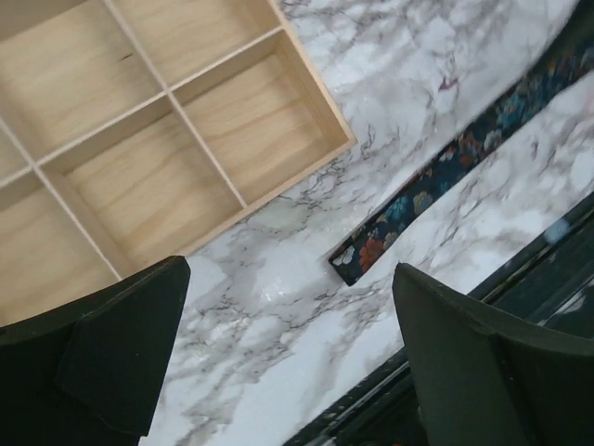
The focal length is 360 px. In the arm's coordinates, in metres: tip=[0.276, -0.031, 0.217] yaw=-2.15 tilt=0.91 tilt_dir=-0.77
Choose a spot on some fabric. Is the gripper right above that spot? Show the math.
Fabric: at (535, 90)
Spot straight below the gripper: (242, 249)
Offset right in the image ≈ 0.316 m
Offset up in the image ≈ 0.171 m
Image right, in the arm's axes = (cos(yaw), sin(yaw)) = (cos(-2.15), sin(-2.15)) = (-0.547, -0.837)
Image up, in the arm's axes = (-sin(yaw), cos(yaw)) = (0.837, -0.547)
Move = offset right × image right + offset up × image up = 0.316 × (-0.547, -0.837) + 0.171 × (0.837, -0.547) = (-0.030, -0.358) m
New position = tip + move = (0.276, -0.031) + (-0.030, -0.358) = (0.246, -0.389) m
Distance to move = √((-0.030)² + (-0.358)²) = 0.359 m
Lined up (within 0.02 m)? 0.359 ≥ 0.02, so no
